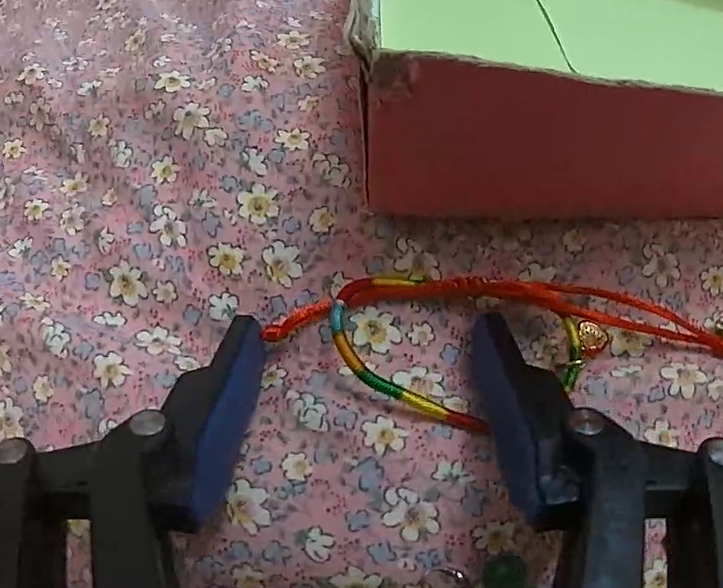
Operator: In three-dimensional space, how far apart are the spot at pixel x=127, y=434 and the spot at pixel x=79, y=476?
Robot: 1.2cm
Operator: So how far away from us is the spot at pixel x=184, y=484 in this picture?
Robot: 7.0cm
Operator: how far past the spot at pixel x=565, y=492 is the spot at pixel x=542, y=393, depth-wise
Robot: 2.1cm
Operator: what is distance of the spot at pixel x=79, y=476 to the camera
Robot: 6.8cm
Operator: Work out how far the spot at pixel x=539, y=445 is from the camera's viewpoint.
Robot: 7.3cm
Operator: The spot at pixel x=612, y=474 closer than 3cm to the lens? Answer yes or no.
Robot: no
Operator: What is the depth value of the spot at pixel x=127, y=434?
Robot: 7.5cm
